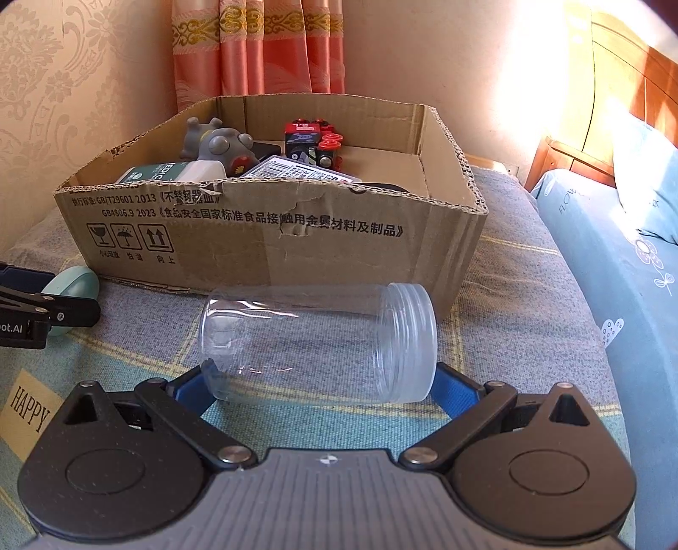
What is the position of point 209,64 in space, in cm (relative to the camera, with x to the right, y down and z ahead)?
(-19.8, -37.4, 39.9)

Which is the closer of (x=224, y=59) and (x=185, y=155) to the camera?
(x=185, y=155)

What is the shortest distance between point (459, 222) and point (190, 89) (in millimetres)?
534

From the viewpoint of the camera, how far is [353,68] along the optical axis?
819 millimetres

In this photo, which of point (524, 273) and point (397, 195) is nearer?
point (397, 195)

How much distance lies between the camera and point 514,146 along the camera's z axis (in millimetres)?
897

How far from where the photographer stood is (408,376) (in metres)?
0.11

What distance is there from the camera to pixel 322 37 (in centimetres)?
54.9

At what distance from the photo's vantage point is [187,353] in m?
0.16

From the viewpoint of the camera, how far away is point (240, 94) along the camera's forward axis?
445 millimetres

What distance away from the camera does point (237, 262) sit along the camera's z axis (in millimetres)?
156

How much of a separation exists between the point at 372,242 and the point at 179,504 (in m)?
0.12

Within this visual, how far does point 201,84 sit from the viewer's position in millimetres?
422

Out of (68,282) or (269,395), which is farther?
(68,282)

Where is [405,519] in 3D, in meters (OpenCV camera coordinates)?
(0.012, 0.037, 0.039)

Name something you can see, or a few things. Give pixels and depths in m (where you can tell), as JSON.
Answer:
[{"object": "box", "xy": [276, 253], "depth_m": 0.148}, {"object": "clear plastic jar", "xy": [318, 338]}, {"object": "case", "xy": [78, 281], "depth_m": 0.161}]

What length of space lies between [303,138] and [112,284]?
0.20 metres

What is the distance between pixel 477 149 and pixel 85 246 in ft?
3.73
